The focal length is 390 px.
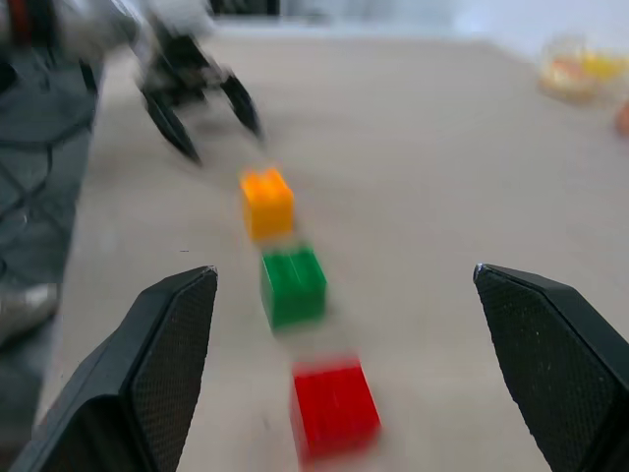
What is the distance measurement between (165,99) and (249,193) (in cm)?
14.6

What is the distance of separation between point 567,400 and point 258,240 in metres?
0.224

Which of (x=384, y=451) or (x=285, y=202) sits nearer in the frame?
(x=384, y=451)

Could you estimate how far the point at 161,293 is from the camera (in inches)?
2.96

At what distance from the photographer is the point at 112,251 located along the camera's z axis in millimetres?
257

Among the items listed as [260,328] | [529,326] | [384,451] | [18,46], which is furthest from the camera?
[18,46]

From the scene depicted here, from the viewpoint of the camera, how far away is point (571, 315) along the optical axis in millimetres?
69

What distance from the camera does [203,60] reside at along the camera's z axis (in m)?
0.353

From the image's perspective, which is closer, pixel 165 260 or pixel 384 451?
pixel 384 451

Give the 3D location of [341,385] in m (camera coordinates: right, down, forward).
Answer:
(0.013, 0.061, 0.155)

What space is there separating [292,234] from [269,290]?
84mm

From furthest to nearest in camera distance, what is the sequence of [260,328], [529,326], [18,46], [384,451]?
[18,46] > [260,328] > [384,451] > [529,326]

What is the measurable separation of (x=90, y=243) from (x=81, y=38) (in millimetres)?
166

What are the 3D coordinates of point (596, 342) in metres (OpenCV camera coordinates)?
(0.047, 0.018, 0.063)

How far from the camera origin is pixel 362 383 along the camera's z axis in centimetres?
15.7

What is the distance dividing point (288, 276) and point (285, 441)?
76 mm

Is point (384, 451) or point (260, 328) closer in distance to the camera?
point (384, 451)

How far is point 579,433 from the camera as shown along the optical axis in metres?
0.064

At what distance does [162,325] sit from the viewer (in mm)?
68

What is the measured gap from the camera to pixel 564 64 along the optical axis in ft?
2.079

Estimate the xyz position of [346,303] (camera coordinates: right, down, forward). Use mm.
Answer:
(22, 42, 237)

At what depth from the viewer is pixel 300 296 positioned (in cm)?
20.2

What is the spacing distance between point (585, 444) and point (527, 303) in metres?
0.025
